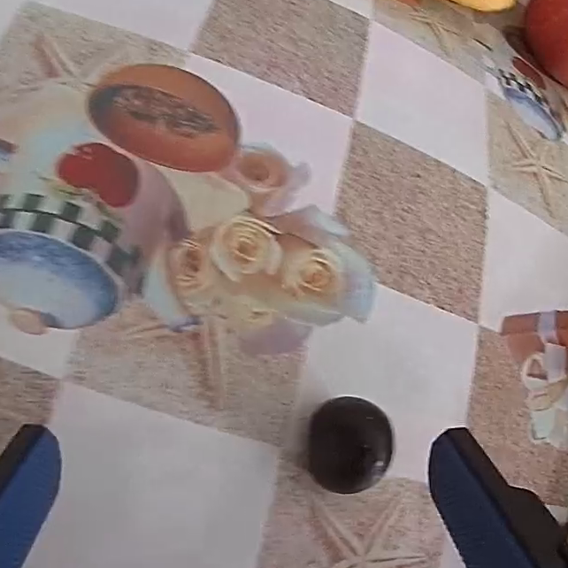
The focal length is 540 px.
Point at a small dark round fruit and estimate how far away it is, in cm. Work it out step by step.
Pixel: (349, 443)
Edge pixels: (302, 436), (393, 455)
Size in the image = √((393 − 302)² + (455 − 436)²) = 93 px
True size ≈ 2.6 cm
Distance from the camera = focal length × true size / size in the image = 540 × 2.6 / 93 = 15.1 cm
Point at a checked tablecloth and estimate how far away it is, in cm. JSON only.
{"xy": [144, 508], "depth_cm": 13.6}
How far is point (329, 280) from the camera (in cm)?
17.5
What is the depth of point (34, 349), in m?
0.14
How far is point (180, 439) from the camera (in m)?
0.14
